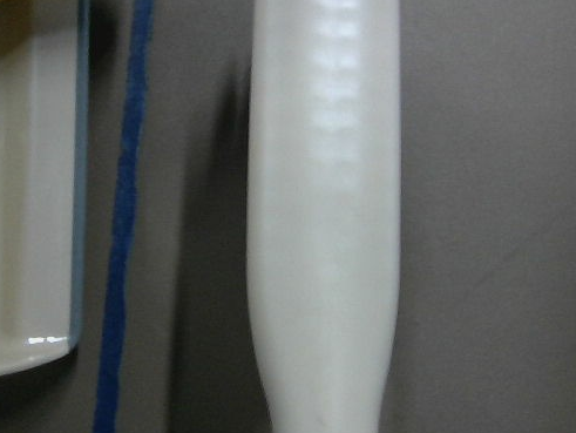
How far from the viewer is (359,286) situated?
127 mm

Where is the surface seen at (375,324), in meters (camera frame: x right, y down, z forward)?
(0.021, 0.025, 0.127)

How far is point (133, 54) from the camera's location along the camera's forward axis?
243 mm

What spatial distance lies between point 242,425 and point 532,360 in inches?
5.08

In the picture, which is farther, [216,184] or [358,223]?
[216,184]

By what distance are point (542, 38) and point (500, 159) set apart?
58 mm

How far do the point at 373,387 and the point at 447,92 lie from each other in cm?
16.1

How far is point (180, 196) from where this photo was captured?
0.239 metres

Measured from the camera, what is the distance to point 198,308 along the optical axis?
9.31 inches

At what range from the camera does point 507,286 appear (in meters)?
0.241

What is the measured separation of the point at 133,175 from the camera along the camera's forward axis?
9.41 inches

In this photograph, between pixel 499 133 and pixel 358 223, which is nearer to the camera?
pixel 358 223

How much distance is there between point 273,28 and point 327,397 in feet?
0.294

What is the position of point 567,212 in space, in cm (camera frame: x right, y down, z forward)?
(12.3, -0.2, 24.3)

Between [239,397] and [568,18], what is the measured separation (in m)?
0.223

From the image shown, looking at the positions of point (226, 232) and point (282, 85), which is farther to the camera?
point (226, 232)

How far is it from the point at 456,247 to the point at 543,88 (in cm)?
8.1

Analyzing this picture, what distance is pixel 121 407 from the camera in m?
0.233

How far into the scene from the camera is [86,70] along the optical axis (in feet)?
0.787

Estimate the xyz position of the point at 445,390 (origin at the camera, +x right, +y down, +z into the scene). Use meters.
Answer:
(0.068, 0.075, 0.237)

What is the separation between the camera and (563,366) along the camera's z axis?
23.9 centimetres
